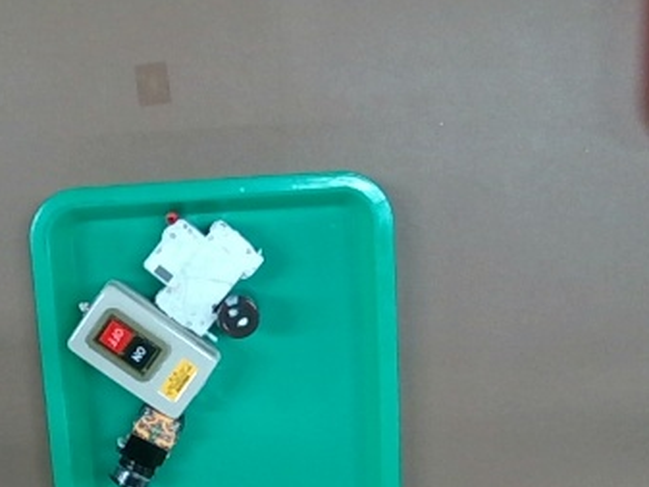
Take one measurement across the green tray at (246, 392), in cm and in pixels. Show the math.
Physical span ≈ 26.1 cm
Edge pixels: (47, 403), (397, 384)
Apparent span = sqrt((397 - 47)^2 + (403 - 384)^2) = 351 px
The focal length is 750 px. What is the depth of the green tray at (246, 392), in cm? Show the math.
Depth = focal length * physical span / apparent span = 750 * 26.1 / 351 = 55.8 cm
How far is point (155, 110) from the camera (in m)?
0.55
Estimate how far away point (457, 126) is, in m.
0.55
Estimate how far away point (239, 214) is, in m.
0.56
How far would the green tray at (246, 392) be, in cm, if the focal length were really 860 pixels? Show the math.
Depth = focal length * physical span / apparent span = 860 * 26.1 / 351 = 63.9 cm
